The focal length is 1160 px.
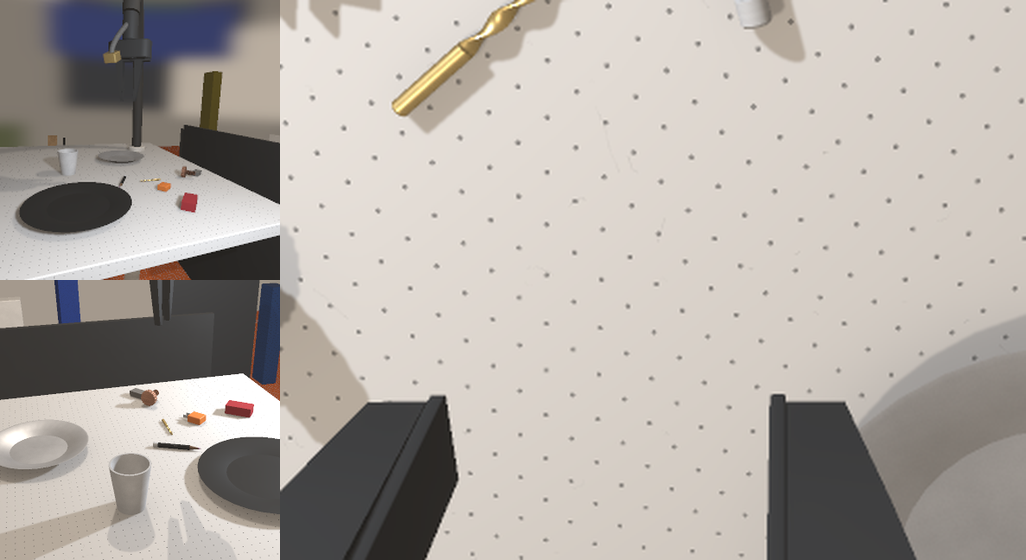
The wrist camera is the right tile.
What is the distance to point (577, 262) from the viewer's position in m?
0.390

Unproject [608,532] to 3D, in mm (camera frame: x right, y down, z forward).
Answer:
(-16, 94, 438)

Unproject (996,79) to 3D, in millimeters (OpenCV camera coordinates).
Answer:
(106, -62, 347)

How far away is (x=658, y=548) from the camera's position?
439 mm

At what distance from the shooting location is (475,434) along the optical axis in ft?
1.392

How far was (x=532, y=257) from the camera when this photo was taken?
1.282ft

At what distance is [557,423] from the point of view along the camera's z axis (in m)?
0.419

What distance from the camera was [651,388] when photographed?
0.408 meters

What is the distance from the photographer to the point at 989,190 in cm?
36.3

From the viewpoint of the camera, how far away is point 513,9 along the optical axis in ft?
1.146

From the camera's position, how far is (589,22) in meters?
0.354
